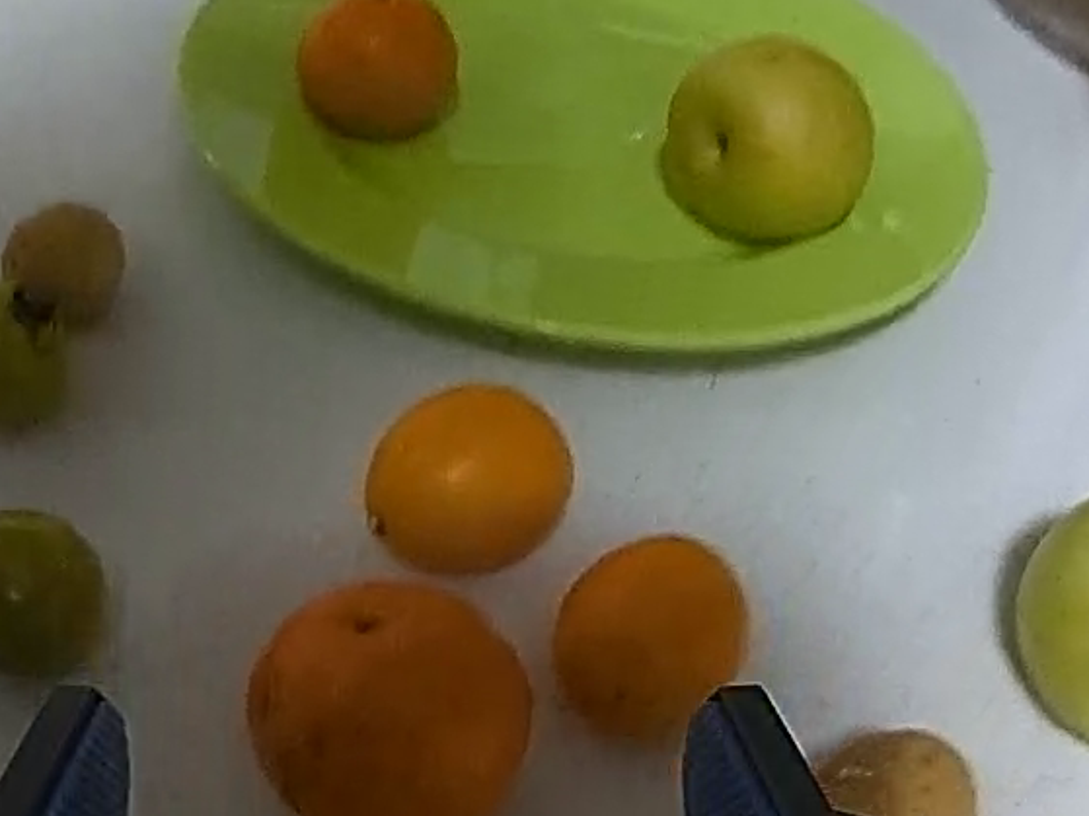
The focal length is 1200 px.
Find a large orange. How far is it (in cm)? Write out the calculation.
Location: (382, 702)
Edges: (249, 678), (525, 747)
Size in pixels = √((525 - 249)² + (747 - 678)²) = 284 px
Actual size ≈ 4.1 cm
Distance = focal length × actual size / size in pixels = 1200 × 4.1 / 284 = 17.3 cm
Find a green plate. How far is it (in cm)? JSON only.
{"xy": [523, 219], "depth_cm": 28.9}
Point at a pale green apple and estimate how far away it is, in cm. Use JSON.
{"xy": [772, 131], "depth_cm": 25.9}
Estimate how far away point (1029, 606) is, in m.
0.20
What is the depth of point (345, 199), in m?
0.28
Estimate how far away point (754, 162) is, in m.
0.26
